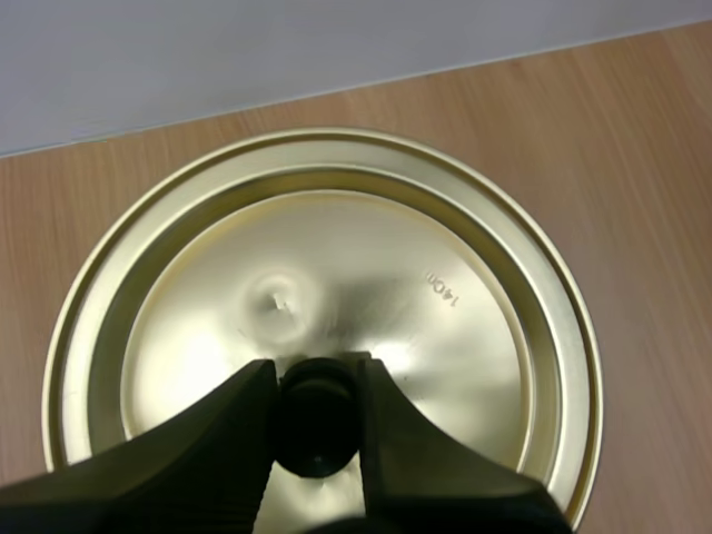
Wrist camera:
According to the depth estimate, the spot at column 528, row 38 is 31 cm from the camera.
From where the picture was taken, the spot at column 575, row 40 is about 33 cm away.
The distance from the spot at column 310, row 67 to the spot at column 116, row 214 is 16 cm.
